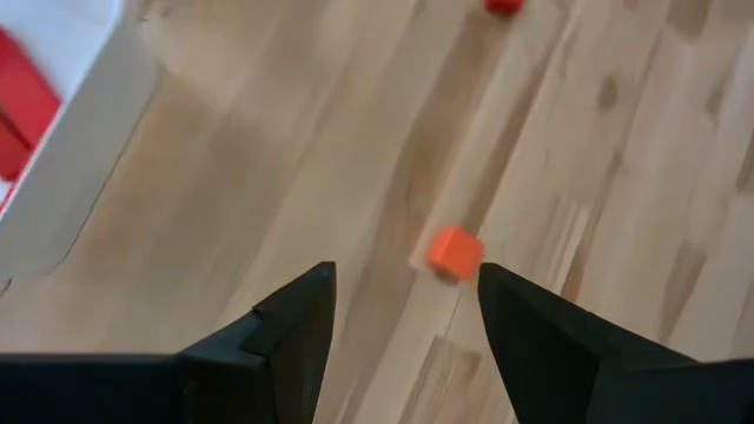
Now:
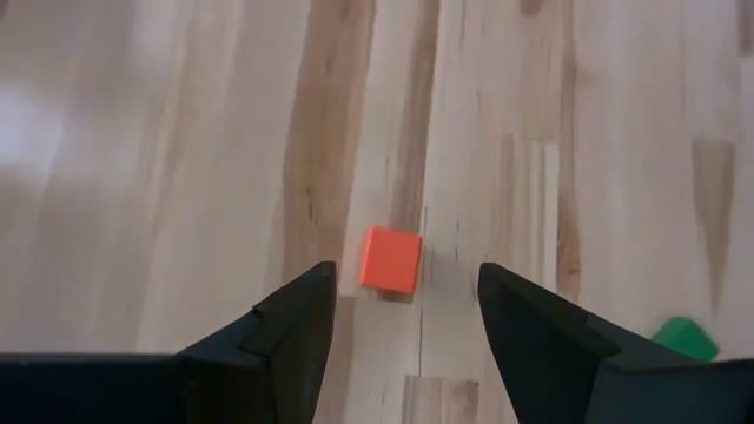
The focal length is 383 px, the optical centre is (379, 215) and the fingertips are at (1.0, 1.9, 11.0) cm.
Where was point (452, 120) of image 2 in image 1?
[523, 169]
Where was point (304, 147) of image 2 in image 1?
[415, 152]
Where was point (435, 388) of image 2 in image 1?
[451, 349]
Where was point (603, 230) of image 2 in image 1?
[599, 280]
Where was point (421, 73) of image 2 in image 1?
[512, 127]
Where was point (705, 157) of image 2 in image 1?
[684, 257]
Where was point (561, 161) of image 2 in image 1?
[588, 223]
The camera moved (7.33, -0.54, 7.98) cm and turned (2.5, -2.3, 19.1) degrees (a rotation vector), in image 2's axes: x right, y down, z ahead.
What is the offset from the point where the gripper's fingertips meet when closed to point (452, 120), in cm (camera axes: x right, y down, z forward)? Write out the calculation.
In image 1: (523, 169)
Lens distortion: small
Corrected for the turn = (523, 169) rotated by (-2.5, 2.3, -19.1) degrees = (519, 138)
Parallax in x = 519 - 452 = 67 px
Pixels from centre = 519 - 379 = 140 px
Depth = (focal length * move right - pixels from centre * move ahead) / parallax = (383 * 7.33 - 140 * 7.98) / 67 = (2807.39 - 1117.2) / 67 = 1690.19 / 67 = 25.2 cm
Right of the camera = (x - centre x) * depth / focal length = (452 - 379) * 25.2 / 383 = 4.8 cm
Down from the camera = (y - centre y) * depth / focal length = (120 - 215) * 25.2 / 383 = -6.3 cm
Offset = (right, down, depth) - fingertips = (4.8, -6.3, 25.2) - (1.0, 1.9, 11.0) = (3.8, -8.2, 14.2) cm
If I closed now, would that point be between the fingertips? no
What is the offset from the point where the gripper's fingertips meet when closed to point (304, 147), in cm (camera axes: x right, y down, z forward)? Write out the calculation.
In image 1: (415, 152)
Lens distortion: small
Corrected for the turn = (415, 152) rotated by (-2.5, 2.3, -19.1) degrees = (410, 158)
Parallax in x = 410 - 304 = 106 px
Pixels from centre = 410 - 379 = 31 px
Depth = (focal length * move right - pixels from centre * move ahead) / parallax = (383 * 7.33 - 31 * 7.98) / 106 = (2807.39 - 247.38) / 106 = 2560.01 / 106 = 24.2 cm
Right of the camera = (x - centre x) * depth / focal length = (304 - 379) * 24.2 / 383 = -4.7 cm
Down from the camera = (y - centre y) * depth / focal length = (147 - 215) * 24.2 / 383 = -4.3 cm
Offset = (right, down, depth) - fingertips = (-4.7, -4.3, 24.2) - (1.0, 1.9, 11.0) = (-5.7, -6.2, 13.2) cm
If I closed now, would that point be between the fingertips? no
